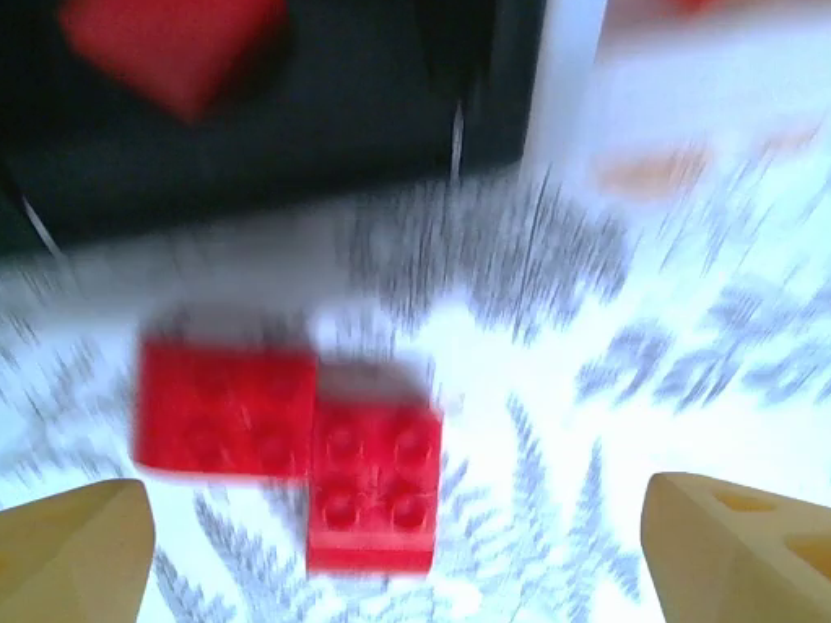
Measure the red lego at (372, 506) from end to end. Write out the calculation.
Actual size ≈ 4.1 cm
Edge pixels: (369, 571), (378, 405)
Size in pixels = sqrt((378 - 369)^2 + (571 - 405)^2) = 166 px
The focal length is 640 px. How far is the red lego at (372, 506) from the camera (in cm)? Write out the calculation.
Distance = focal length * actual size / size in pixels = 640 * 4.1 / 166 = 15.8 cm
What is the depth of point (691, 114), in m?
0.141
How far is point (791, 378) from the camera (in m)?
0.182
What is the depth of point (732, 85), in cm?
13.8
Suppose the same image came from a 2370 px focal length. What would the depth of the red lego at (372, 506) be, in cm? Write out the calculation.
Distance = focal length * actual size / size in pixels = 2370 * 4.1 / 166 = 58.5 cm
